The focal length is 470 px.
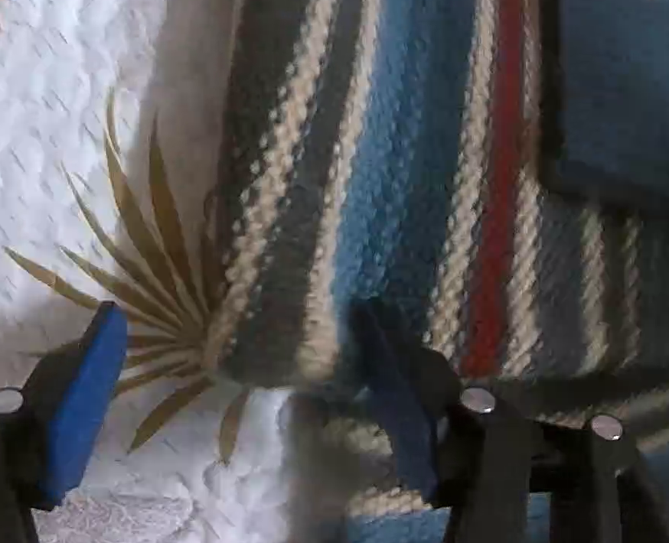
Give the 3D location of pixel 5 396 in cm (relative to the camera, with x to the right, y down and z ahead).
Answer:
(-5.9, 2.6, 7.0)

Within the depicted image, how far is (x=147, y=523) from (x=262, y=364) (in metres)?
0.074

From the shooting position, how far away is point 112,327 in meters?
0.102

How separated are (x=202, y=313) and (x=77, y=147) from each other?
6.9cm

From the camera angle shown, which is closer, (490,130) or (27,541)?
(27,541)

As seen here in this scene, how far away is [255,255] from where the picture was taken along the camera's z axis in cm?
11.4

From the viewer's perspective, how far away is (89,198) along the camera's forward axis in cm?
13.4

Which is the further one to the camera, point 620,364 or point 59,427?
point 620,364

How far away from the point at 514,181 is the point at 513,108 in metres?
0.025

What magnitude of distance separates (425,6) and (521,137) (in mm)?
54

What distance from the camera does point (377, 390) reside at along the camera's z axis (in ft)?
0.348

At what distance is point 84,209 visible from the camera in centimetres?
13.3

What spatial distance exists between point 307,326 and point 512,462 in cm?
5.9

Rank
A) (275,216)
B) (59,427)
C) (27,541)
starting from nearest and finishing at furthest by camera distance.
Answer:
(27,541), (59,427), (275,216)

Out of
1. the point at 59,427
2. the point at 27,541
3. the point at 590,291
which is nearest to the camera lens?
the point at 27,541

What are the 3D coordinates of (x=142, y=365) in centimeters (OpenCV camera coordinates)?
(-5.7, 3.0, 13.3)

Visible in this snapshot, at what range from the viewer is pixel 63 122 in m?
0.132

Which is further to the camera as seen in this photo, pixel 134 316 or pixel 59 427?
pixel 134 316

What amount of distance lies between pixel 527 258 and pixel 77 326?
13.8 centimetres

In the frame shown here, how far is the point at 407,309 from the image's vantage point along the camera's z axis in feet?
0.413

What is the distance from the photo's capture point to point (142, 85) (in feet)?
0.459

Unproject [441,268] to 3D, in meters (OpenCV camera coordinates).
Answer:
(0.030, 0.000, 0.129)

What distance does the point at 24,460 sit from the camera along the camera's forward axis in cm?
6.2
